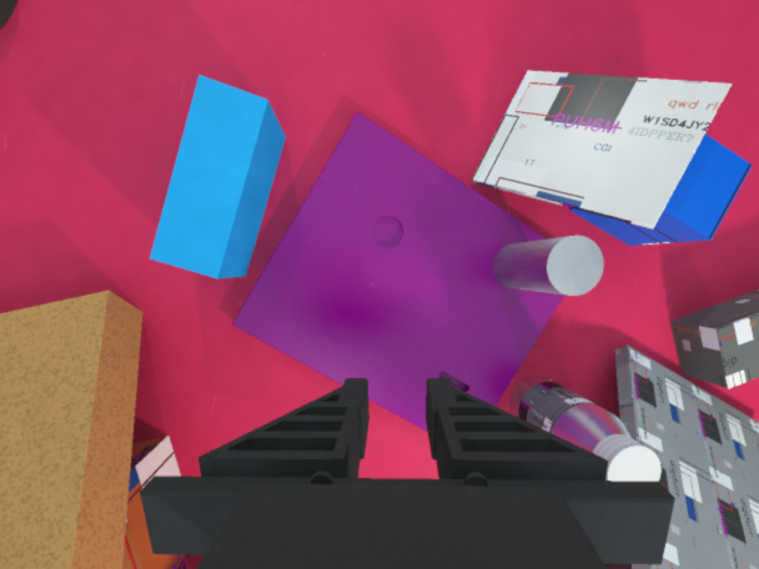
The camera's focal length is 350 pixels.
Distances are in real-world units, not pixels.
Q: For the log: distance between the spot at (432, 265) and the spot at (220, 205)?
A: roughly 14.1 cm
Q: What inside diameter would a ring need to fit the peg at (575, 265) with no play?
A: roughly 3.3 cm
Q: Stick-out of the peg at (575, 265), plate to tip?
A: roughly 6.9 cm
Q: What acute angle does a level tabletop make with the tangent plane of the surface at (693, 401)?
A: roughly 38°
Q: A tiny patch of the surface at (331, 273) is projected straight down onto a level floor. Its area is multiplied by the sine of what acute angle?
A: roughly 90°
